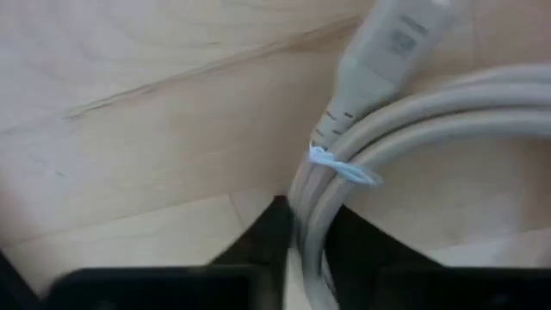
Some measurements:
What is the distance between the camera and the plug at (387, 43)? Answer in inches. 2.9in
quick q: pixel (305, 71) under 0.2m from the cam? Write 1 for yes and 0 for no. 1
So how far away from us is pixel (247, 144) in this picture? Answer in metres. 0.094m
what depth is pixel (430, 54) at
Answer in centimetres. 8.1cm
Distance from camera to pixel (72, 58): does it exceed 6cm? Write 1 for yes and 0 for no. 1
